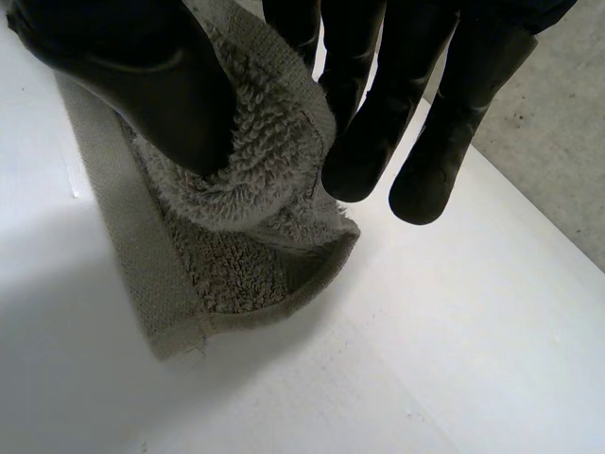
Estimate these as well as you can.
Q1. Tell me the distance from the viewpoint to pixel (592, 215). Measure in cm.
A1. 55

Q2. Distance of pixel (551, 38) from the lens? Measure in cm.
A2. 53

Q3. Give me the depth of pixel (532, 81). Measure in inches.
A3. 22

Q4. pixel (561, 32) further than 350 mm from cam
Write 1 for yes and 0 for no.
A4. 1

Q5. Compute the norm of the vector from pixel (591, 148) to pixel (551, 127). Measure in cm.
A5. 6

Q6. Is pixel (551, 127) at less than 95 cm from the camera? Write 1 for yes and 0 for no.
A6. 1

